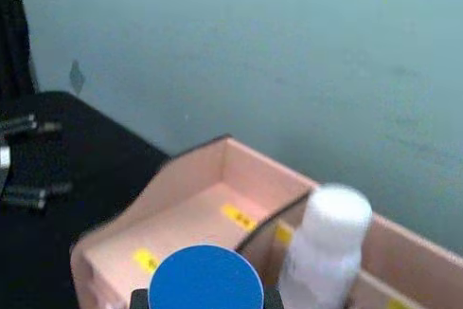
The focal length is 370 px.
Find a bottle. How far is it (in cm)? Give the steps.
Pixel: (321, 265)
Endpoints: (290, 244), (358, 271)
Apparent size = sqrt((358 - 290)^2 + (271 - 244)^2) = 73 px
Physical size ≈ 4.3 cm
Distance from the camera = focal length * physical size / apparent size = 370 * 4.3 / 73 = 21.8 cm
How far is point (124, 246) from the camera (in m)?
0.33
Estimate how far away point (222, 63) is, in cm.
47.4
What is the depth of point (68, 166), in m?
0.58
